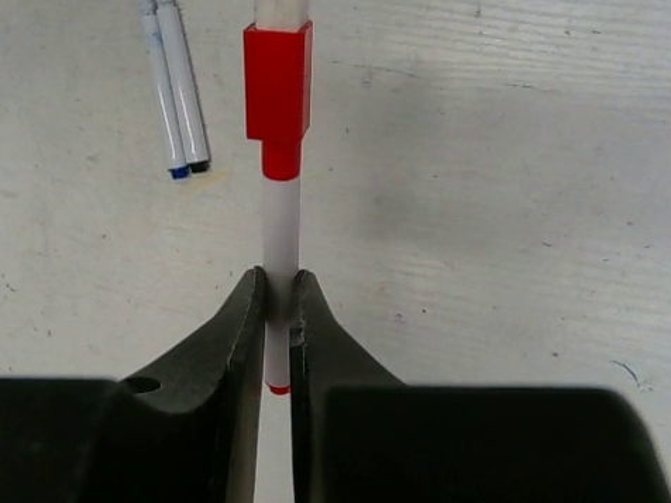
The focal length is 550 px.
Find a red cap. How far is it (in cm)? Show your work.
Pixel: (278, 55)
Edges: (278, 31), (278, 179)
Apparent size = 179 − 31 = 148 px
Physical size ≈ 3.2 cm
Depth = focal length × physical size / apparent size = 550 × 3.2 / 148 = 11.9 cm
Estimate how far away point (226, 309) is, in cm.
11.3
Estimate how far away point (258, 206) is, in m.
0.246
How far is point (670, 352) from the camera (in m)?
0.206
